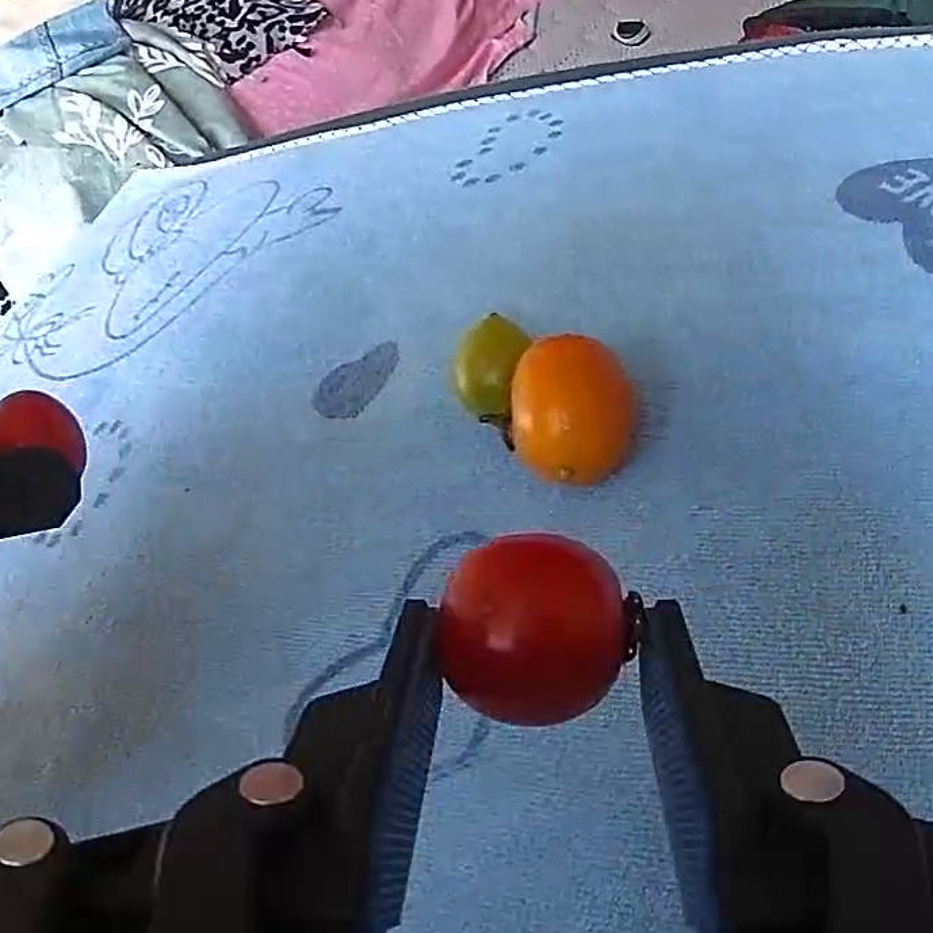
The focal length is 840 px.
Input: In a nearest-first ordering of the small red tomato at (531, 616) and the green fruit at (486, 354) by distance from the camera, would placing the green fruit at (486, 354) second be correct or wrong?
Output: correct
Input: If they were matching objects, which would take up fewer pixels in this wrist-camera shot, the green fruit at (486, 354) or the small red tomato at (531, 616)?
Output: the green fruit
